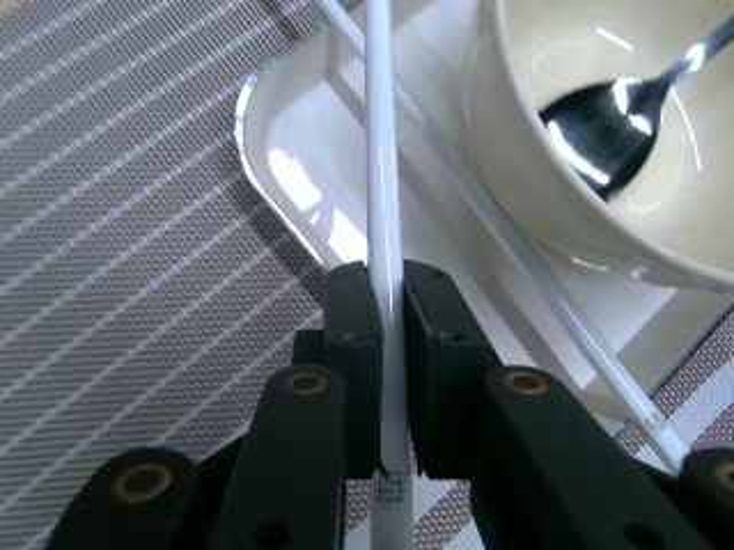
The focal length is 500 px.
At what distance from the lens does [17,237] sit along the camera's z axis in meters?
0.145

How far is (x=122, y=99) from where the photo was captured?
0.157 meters

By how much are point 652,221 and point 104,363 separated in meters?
0.180

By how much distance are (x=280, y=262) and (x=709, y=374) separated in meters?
0.154

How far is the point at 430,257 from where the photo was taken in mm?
165

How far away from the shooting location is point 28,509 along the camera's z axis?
13.5cm

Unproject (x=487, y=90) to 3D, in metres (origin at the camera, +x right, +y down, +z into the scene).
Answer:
(0.029, -0.044, 0.121)

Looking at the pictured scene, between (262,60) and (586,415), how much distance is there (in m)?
0.151

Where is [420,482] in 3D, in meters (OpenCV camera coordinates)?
(0.017, 0.064, 0.156)

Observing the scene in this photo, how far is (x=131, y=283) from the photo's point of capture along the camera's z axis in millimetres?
149

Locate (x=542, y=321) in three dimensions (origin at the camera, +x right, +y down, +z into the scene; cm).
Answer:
(5.8, 1.6, 16.9)

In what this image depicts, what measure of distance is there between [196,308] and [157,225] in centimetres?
2.9

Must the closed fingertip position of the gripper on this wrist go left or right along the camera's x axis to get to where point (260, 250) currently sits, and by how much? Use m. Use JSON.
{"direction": "left", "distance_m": 0.036}

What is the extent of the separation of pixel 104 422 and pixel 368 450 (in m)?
0.102

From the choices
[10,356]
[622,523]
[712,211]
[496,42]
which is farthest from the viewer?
[712,211]

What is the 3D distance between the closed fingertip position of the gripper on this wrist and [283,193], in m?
0.064

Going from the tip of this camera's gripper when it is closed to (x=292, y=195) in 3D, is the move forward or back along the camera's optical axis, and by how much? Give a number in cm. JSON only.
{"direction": "forward", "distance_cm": 4.7}

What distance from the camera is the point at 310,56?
0.516ft

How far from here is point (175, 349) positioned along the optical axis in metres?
0.148

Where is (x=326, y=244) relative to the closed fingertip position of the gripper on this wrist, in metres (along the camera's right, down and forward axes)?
(-0.015, -0.016, 0.047)

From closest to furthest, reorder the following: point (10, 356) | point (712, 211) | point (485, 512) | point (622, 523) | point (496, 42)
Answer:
1. point (622, 523)
2. point (485, 512)
3. point (496, 42)
4. point (10, 356)
5. point (712, 211)

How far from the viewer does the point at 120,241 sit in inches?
5.91

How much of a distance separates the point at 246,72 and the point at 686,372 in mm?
184

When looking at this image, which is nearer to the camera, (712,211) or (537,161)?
(537,161)

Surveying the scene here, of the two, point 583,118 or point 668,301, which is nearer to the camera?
point 583,118

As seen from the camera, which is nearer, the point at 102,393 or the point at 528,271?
the point at 102,393

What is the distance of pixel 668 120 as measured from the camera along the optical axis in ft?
0.574
